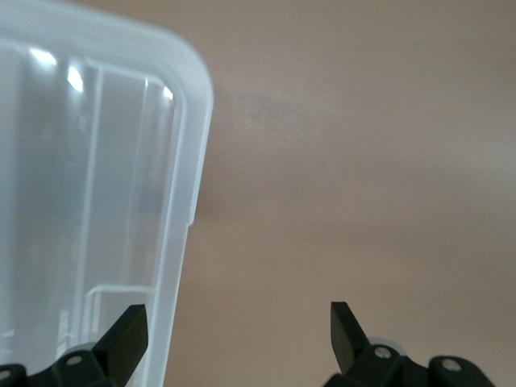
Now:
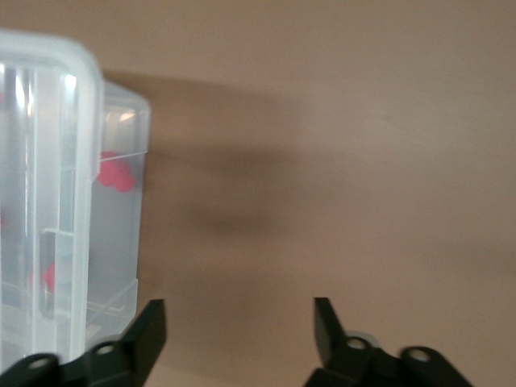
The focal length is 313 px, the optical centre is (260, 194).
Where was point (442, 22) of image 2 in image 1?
[309, 32]
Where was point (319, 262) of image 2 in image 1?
[191, 265]
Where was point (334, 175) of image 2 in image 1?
[206, 175]
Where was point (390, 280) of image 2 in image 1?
[260, 276]
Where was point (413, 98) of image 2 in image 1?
[283, 103]
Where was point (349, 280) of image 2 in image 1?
[222, 280]
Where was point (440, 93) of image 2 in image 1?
[306, 101]
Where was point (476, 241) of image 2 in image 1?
[331, 236]
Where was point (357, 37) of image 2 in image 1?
[231, 32]
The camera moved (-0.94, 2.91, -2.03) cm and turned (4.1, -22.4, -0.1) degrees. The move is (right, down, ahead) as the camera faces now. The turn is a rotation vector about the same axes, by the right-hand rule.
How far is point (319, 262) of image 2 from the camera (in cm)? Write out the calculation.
Match in image 1: (191, 265)
Lens distortion: small
Without the rotation = (191, 265) rotated by (-4.1, 22.4, 0.1) degrees = (315, 288)
Parallax in y = 288 - 262 = 26 px
Pixels from centre = 288 - 194 = 94 px
Depth = (focal length * move down - pixels from centre * move ahead) / parallax = (313 * 2.91 - 94 * (-2.03)) / 26 = (910.83 - (-190.82)) / 26 = 1101.65 / 26 = 42.4 cm
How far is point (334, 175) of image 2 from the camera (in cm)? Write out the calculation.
Match in image 1: (206, 175)
Lens distortion: small
Without the rotation = (206, 175) rotated by (-4.1, 22.4, 0.1) degrees = (330, 198)
Parallax in y = 198 - 175 = 23 px
Pixels from centre = 198 - 194 = 4 px
Depth = (focal length * move down - pixels from centre * move ahead) / parallax = (313 * 2.91 - 4 * (-2.03)) / 23 = (910.83 - (-8.12)) / 23 = 918.95 / 23 = 40.0 cm
